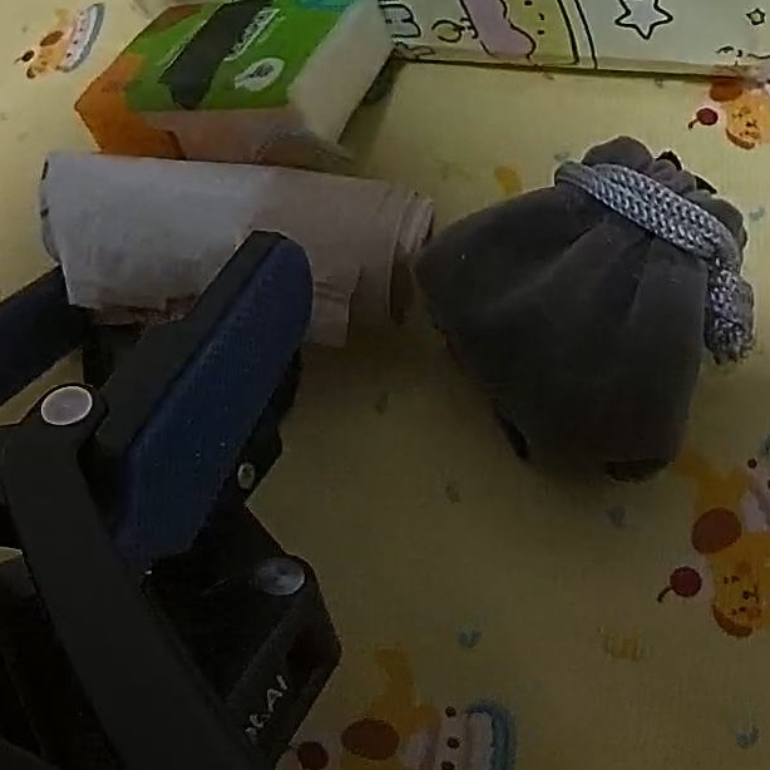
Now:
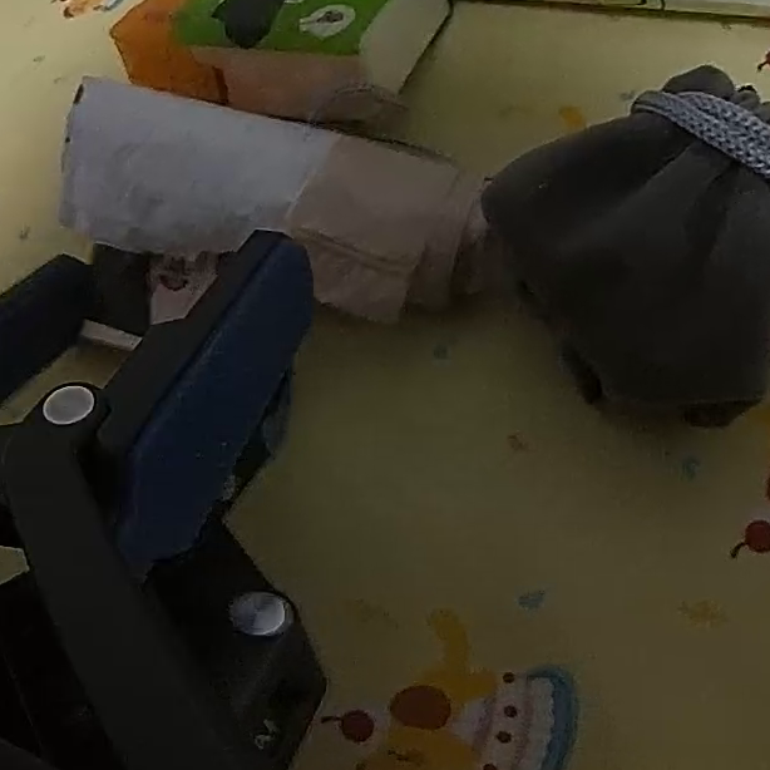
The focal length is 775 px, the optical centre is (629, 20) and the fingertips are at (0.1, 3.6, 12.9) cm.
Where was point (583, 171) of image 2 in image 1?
[505, 240]
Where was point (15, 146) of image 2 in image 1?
out of view
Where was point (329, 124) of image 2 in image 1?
[269, 163]
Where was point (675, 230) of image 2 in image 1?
[592, 296]
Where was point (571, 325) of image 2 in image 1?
[496, 386]
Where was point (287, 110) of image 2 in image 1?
[232, 156]
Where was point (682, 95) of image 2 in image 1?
[598, 168]
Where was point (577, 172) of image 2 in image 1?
[499, 242]
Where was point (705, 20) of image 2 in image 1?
[637, 78]
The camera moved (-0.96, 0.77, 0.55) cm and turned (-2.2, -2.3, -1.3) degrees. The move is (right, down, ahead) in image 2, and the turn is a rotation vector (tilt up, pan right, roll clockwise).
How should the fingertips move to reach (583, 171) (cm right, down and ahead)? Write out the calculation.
In image 1: (505, 240)
Lens distortion: too large to triangulate
Depth by eye ~ 12.4 cm
Right of the camera = (x - centre x) * depth / focal length = (583 - 629) * 12.4 / 775 = -0.7 cm
Down from the camera = (y - centre y) * depth / focal length = (171 - 20) * 12.4 / 775 = 2.4 cm
From the fingertips = (right, down, depth) - fingertips = (-0.7, 2.4, 12.4) - (0.1, 3.6, 12.9) = (-0.8, -1.2, -0.5) cm
Between the fingers? maybe
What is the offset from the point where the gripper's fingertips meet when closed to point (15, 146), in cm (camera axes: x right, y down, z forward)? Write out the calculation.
In image 1: out of view, so can't triangulate
Depth by eye ~ 16.4 cm
Right of the camera ~ -17.2 cm
Down from the camera ~ 3.5 cm
From the fingertips = (right, down, depth) - fingertips = (-17.2, 3.5, 16.4) - (0.1, 3.6, 12.9) = (-17.3, -0.1, 3.5) cm
Between the fingers? no
